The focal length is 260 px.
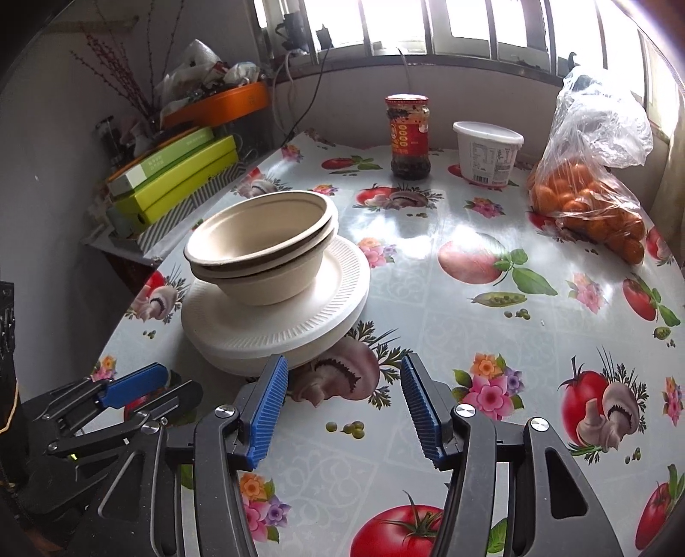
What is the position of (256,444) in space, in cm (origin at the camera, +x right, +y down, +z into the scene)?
(-2.7, 4.8, 6.9)

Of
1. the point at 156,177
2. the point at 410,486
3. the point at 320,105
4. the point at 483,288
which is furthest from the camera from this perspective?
the point at 320,105

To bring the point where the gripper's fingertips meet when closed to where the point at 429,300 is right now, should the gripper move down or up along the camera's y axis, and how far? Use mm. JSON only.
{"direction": "up", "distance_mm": 28}

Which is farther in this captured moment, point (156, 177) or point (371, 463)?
point (156, 177)

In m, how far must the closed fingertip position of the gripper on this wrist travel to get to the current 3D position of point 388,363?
0.067

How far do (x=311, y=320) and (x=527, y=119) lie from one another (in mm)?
596

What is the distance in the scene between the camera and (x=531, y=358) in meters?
0.161

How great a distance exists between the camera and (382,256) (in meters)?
0.264

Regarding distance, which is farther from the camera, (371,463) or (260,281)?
(260,281)

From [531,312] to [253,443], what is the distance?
231 millimetres

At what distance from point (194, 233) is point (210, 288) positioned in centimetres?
5.8

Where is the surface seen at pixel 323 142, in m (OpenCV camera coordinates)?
(-0.045, -0.348, 0.549)

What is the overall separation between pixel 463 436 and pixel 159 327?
0.307 meters

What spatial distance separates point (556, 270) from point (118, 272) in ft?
4.330

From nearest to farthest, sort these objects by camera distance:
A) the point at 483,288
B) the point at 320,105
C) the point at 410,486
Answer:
the point at 410,486, the point at 483,288, the point at 320,105

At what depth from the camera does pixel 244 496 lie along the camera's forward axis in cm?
12.7

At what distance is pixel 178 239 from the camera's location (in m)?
0.401

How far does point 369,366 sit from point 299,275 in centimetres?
8.5

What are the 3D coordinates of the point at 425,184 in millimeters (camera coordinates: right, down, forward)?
(130, -165, 370)

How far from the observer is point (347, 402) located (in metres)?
0.169

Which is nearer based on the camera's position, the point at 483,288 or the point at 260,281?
the point at 260,281

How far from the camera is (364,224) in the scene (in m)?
0.309

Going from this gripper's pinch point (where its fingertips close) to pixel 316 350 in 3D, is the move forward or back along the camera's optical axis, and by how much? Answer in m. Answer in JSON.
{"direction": "forward", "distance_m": 0.049}

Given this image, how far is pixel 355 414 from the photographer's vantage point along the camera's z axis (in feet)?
0.535

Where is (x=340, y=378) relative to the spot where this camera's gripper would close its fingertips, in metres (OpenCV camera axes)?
(-0.002, 0.027, 0.054)

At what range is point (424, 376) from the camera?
97mm

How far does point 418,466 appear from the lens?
0.429 feet
